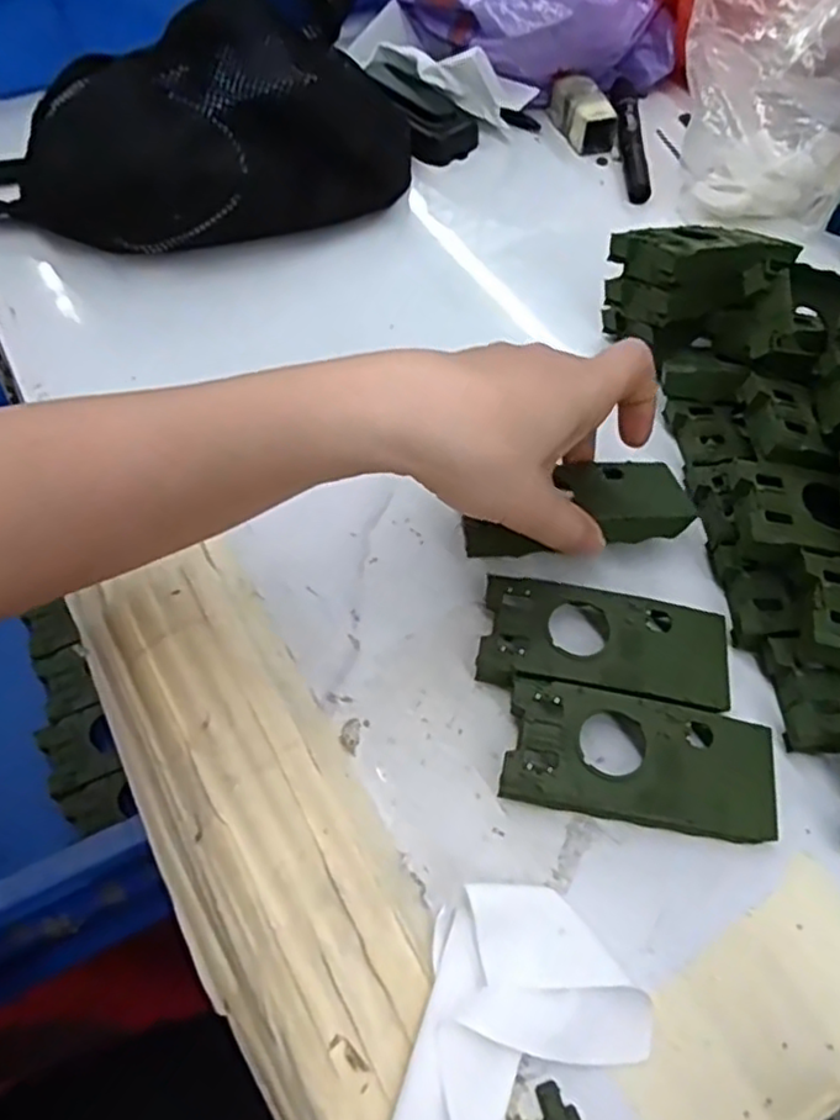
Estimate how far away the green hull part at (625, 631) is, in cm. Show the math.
Edges: (482, 638), (727, 667)
Actual size ~ 10.4 cm
Apparent size = sqrt((727 - 482)**2 + (667 - 638)**2) = 247 px
Focal length ~ 770 px
Depth = focal length * actual size / apparent size = 770 * 10.4 / 247 = 32.4 cm
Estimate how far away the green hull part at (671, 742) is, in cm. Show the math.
Edges: (505, 754), (776, 805)
Actual size ~ 10.7 cm
Apparent size = sqrt((776 - 505)**2 + (805 - 754)**2) = 276 px
Depth = focal length * actual size / apparent size = 770 * 10.7 / 276 = 29.9 cm
